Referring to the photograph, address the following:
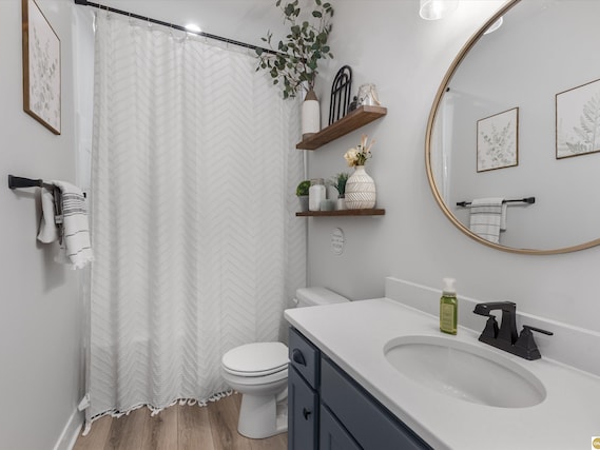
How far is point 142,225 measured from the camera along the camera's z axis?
1.85m

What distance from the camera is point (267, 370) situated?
5.22ft

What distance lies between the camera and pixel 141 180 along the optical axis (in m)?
1.84

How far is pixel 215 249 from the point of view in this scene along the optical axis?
6.52ft

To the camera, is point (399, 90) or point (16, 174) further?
point (399, 90)

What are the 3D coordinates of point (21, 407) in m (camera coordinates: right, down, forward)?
(-0.99, 0.65, 1.12)

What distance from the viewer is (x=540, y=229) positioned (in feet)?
2.78

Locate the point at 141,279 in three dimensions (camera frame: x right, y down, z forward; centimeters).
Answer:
(-94, 33, 185)

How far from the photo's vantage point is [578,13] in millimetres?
778

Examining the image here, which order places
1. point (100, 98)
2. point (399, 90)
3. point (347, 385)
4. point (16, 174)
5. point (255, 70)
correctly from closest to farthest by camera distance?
point (347, 385), point (16, 174), point (399, 90), point (100, 98), point (255, 70)

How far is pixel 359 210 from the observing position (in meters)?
1.45

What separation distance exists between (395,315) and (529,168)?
2.18 feet

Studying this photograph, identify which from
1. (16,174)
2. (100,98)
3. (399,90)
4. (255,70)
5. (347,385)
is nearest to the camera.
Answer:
(347,385)

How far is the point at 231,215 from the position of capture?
2027mm

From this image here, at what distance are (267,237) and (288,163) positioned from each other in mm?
544

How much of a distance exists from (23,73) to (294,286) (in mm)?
1766

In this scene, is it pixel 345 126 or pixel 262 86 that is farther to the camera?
pixel 262 86

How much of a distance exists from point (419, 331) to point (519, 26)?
3.22ft

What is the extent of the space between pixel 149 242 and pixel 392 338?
5.00 feet

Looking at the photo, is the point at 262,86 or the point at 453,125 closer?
the point at 453,125

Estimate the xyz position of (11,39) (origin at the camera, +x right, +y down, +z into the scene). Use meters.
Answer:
(-1.00, -0.64, 1.08)

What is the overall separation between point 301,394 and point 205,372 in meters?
1.10

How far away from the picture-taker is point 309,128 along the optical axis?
1.93 metres
